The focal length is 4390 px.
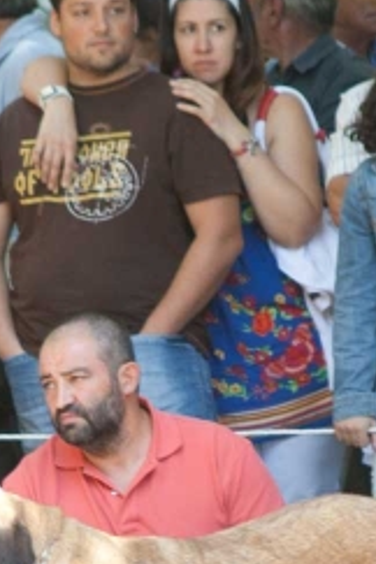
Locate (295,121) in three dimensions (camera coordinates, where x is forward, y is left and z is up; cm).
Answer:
(1513, -37, 55)

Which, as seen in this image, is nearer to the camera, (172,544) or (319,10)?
(172,544)

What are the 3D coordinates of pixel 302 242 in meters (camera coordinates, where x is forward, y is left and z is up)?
(15.00, -0.39, 0.13)

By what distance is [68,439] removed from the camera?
40.5 feet

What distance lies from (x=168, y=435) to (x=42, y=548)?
1297mm

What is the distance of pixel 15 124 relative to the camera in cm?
1504

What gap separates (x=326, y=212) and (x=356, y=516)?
328 cm

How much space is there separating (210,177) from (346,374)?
0.88 metres

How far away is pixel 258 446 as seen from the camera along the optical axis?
49.5ft

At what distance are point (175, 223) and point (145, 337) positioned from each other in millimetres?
552

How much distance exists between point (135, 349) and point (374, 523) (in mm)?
2302

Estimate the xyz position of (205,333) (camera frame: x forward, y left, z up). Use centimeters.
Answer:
(1504, -6, -17)

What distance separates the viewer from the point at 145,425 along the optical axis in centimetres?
1271

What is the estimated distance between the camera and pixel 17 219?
1499 cm

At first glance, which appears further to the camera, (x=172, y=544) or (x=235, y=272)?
(x=235, y=272)

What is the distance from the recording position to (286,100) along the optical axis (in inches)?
598

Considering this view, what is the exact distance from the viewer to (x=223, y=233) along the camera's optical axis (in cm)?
1452

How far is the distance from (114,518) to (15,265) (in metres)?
2.35

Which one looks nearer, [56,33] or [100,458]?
[100,458]

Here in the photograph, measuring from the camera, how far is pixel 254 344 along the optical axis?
15.1m

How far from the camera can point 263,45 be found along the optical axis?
1661 centimetres
